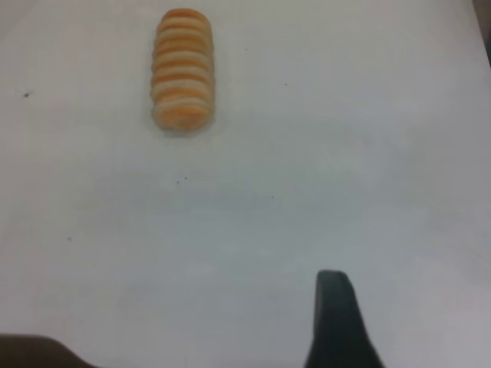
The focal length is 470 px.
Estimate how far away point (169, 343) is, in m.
0.395
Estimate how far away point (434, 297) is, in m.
0.422
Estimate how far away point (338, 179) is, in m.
0.468
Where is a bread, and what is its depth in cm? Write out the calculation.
Pixel: (182, 80)
Opposite edges: (153, 70), (213, 70)
Apparent size = 213 - 153 = 60 px
Actual size ≈ 6.2 cm
Distance from the camera = focal length * actual size / apparent size = 470 * 6.2 / 60 = 48.6 cm
